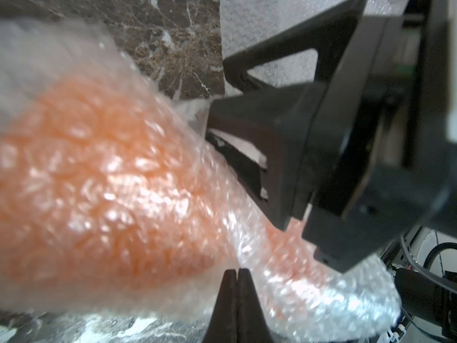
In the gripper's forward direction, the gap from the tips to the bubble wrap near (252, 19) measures 19 cm.
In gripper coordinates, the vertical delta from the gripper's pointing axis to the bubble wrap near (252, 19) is 13 cm up.
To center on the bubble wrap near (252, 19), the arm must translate right.
